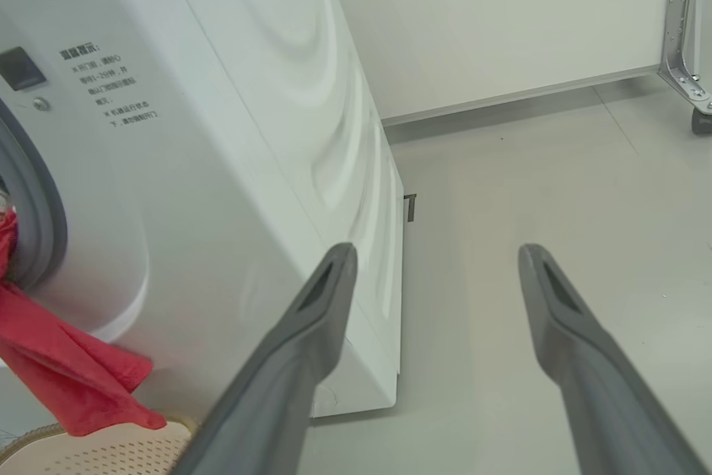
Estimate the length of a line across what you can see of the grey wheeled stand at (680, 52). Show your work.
Physical size ≈ 24.6 cm
Opposite edges: (666, 4), (705, 134)
Size in pixels = sqrt((705 - 666)^2 + (134 - 4)^2) = 136 px
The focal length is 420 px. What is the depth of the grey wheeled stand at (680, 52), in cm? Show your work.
Depth = focal length * physical size / size in pixels = 420 * 24.6 / 136 = 76.0 cm
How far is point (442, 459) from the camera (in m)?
0.442
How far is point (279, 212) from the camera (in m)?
0.289
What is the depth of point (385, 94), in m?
0.846
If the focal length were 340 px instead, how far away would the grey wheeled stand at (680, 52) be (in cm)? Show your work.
Depth = focal length * physical size / size in pixels = 340 * 24.6 / 136 = 61.5 cm
